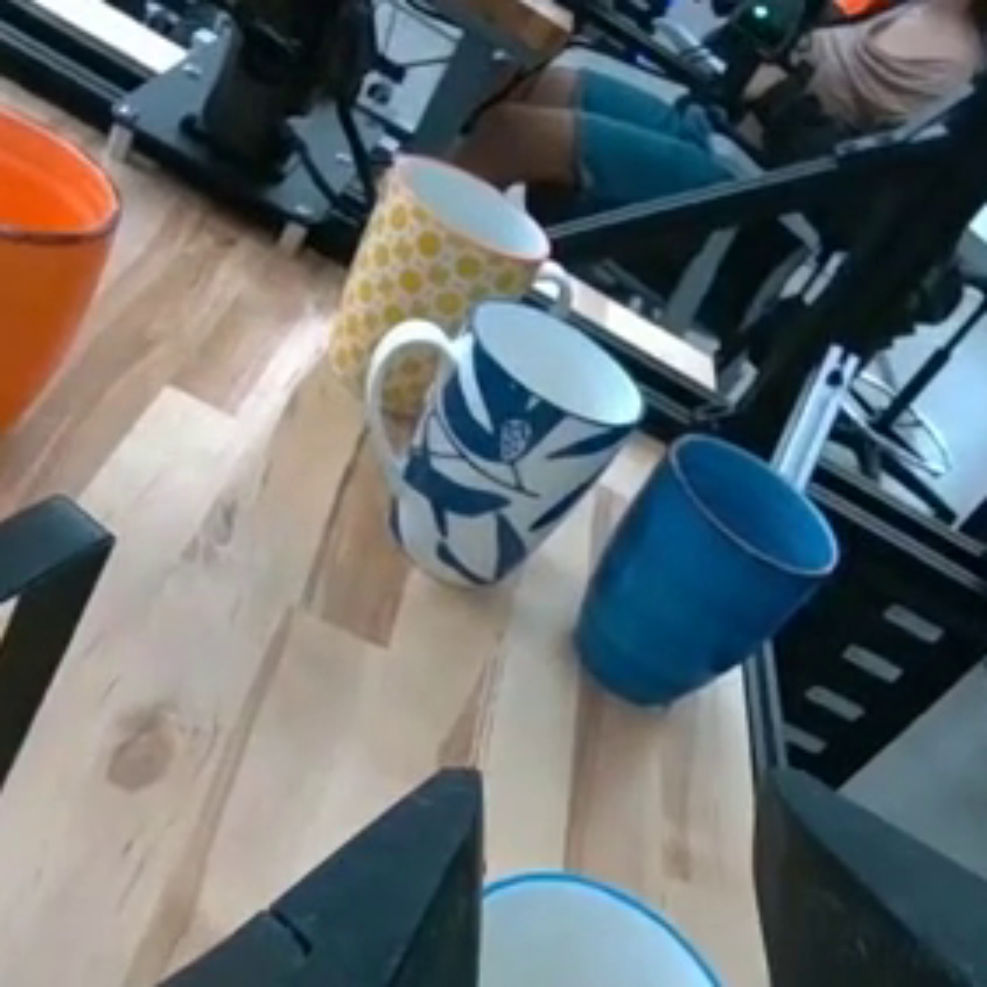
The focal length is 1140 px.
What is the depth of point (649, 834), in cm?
46.5
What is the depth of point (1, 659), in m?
0.191
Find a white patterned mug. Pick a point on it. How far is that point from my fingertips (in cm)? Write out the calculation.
Where the fingertips would meet: pixel (638, 824), depth: about 11.0 cm
White patterned mug: pixel (530, 421), depth: about 45.4 cm
Forward = object depth - fingertip depth = 45.4 - 11.0 = 34.4 cm
Right of the fingertips: about -1.1 cm
Down from the fingertips: about -10.1 cm
Distance = sqrt(forward^2 + right^2 + down^2) = sqrt(34.4^2 + (-1.1)^2 + (-10.1)^2) = 35.9 cm
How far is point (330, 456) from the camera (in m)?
0.539
